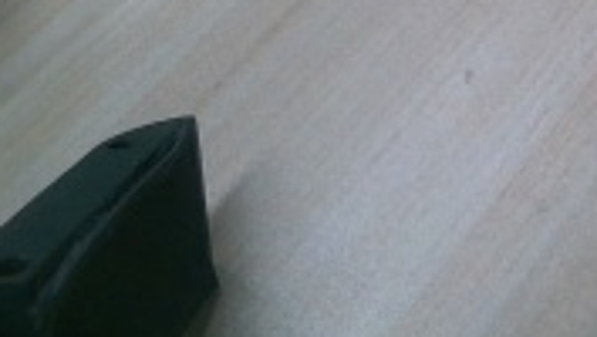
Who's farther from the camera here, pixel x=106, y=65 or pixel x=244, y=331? pixel x=106, y=65
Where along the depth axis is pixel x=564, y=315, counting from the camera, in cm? 9.8
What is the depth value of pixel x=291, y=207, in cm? 11.0
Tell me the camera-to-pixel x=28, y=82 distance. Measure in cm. 12.5
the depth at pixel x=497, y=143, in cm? 11.0
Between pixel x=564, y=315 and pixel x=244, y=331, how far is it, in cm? 4.4
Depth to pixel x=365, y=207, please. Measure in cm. 10.9
